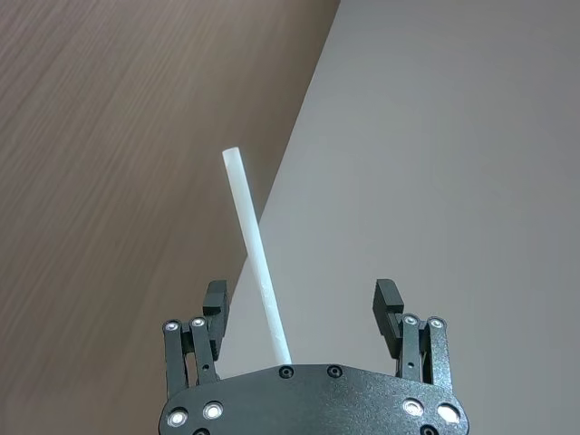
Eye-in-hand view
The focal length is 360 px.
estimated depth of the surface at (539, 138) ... 21.3 inches
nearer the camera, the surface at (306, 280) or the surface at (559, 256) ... The surface at (559, 256)
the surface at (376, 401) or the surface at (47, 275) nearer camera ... The surface at (376, 401)
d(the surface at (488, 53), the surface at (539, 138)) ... 7.7 inches
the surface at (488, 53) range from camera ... 24.8 inches
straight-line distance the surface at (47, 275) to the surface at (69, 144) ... 4.6 inches
